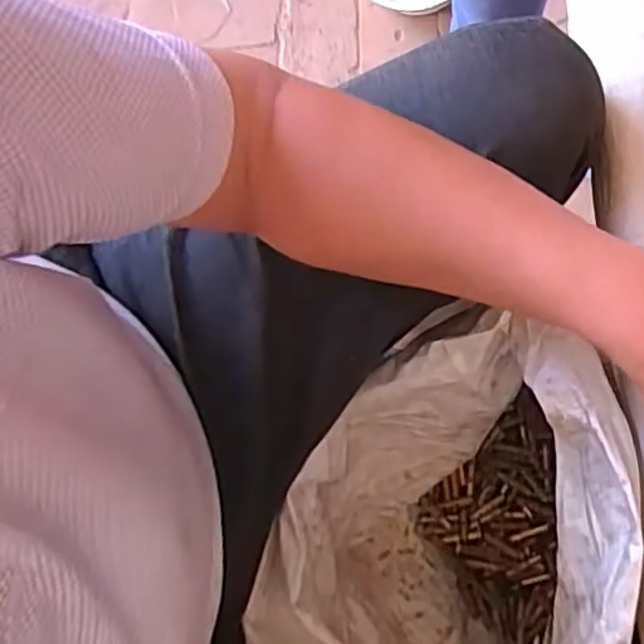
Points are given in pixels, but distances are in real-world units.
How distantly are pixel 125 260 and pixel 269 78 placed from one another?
18.3 cm

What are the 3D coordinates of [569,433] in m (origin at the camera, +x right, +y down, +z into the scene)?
(0.155, 0.068, 0.444)

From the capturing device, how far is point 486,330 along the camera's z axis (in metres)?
0.468

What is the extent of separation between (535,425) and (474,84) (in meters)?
0.473

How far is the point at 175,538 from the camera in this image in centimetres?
40.4

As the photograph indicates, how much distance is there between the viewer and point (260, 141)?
351 mm

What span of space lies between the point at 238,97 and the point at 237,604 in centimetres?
33.5

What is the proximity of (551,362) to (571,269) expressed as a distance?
0.420 ft

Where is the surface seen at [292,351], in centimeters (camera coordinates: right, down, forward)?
(-1.3, 1.3, 45.6)

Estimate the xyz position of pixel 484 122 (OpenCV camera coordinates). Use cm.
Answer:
(9.1, -11.2, 37.8)

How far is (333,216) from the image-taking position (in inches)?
14.18

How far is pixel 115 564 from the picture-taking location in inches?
14.05

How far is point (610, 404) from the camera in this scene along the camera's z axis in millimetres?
431

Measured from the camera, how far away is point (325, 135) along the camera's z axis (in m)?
0.342

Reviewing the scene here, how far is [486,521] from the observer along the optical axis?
0.768 metres

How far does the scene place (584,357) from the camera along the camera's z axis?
1.438 feet
